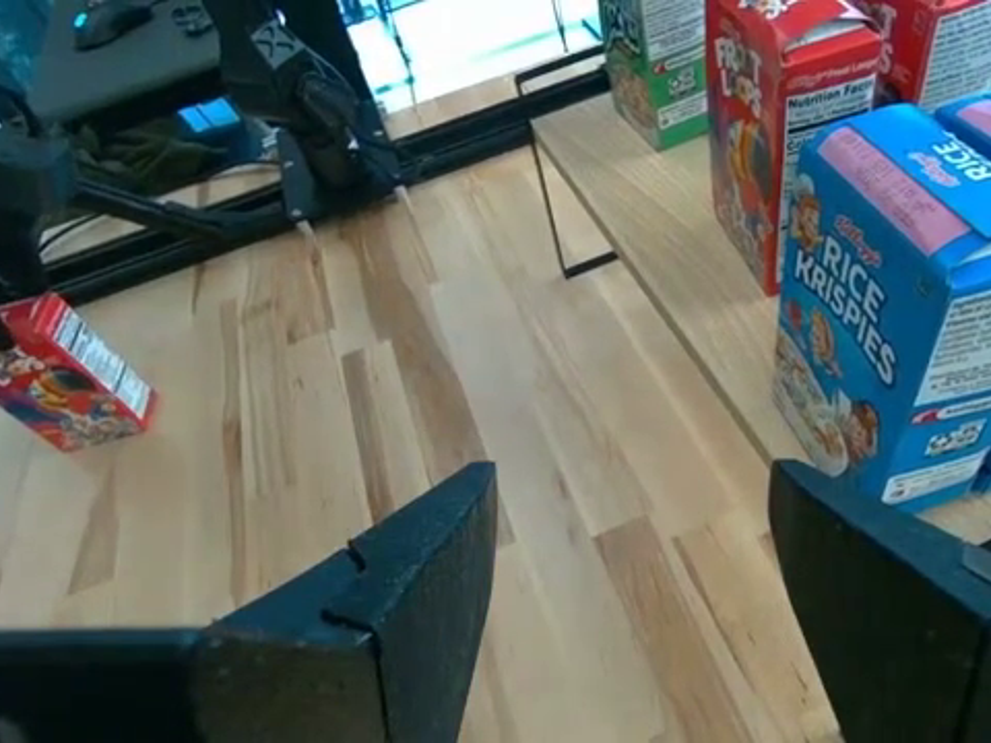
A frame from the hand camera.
Operator: Compared to the blue cereal box at (940,261), is the green box at (674,44) down or up on screen?
(a) up
(b) down
Robot: (a) up
Operator: Would going 100 mm forward take the gripper's fingertips beyond the blue cereal box at (940,261)?
(a) No
(b) Yes
Robot: (b) Yes
Operator: Choose right or left: where are the gripper jaws relative to the green box at (674,44) in the photo?
(a) left
(b) right
Robot: (a) left
Operator: Where is the blue cereal box at (940,261) relative to the green box at (674,44) in the image, left or right?
(a) right
(b) left
Robot: (a) right
Operator: Is the green box at (674,44) supposed to come closer to the camera or go farther from the camera to get to the blue cereal box at (940,261)?
(a) farther
(b) closer
Robot: (b) closer
